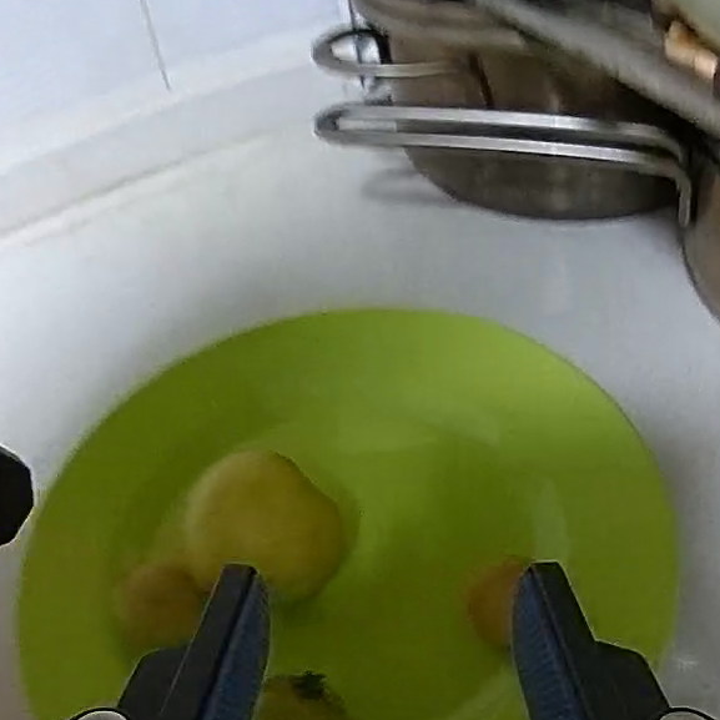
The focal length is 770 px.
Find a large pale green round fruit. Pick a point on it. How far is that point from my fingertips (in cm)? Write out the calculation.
Where the fingertips would meet: at (396, 587), depth ~ 12.9 cm
Large pale green round fruit: at (257, 512), depth ~ 21.8 cm
Forward = object depth - fingertip depth = 21.8 - 12.9 = 8.9 cm
Right of the fingertips ~ -4.0 cm
Down from the fingertips ~ 0.3 cm
Total distance = sqrt(forward**2 + right**2 + down**2) = sqrt(8.9**2 + (-4.0)**2 + 0.3**2) = 9.8 cm
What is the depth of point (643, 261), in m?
0.351
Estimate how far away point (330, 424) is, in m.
0.296
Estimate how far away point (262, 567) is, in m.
0.216
